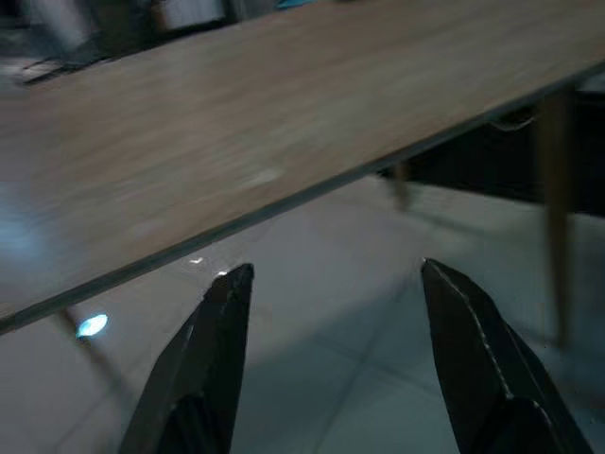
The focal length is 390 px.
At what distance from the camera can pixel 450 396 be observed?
88 millimetres

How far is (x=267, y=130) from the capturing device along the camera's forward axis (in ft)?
1.25

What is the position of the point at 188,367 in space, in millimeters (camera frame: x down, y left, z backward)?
(25, 22, -71)

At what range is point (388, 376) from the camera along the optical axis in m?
0.89

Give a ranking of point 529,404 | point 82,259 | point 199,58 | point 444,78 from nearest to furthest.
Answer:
point 529,404 → point 82,259 → point 444,78 → point 199,58

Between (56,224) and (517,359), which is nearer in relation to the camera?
(517,359)

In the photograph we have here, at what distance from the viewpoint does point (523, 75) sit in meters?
0.35

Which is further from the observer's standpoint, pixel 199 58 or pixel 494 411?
pixel 199 58

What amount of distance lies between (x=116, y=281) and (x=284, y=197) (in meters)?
0.13

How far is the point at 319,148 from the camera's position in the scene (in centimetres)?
33.4

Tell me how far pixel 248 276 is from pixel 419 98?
317mm

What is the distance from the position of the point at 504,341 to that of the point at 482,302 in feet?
0.04

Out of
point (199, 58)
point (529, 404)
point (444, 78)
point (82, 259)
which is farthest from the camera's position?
point (199, 58)

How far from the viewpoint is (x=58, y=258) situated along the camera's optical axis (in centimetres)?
29.0

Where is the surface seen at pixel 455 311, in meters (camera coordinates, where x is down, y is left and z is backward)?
(0.019, -0.034, -0.089)

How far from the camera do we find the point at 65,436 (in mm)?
919

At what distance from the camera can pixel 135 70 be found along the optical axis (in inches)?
32.31

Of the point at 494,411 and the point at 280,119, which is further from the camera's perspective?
the point at 280,119

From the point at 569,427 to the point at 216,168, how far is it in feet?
1.05

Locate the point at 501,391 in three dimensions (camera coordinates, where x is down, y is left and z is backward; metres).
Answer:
(0.028, -0.034, -0.068)

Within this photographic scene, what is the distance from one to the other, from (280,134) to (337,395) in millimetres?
694

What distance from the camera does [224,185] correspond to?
1.049 feet

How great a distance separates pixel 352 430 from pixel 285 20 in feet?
2.84
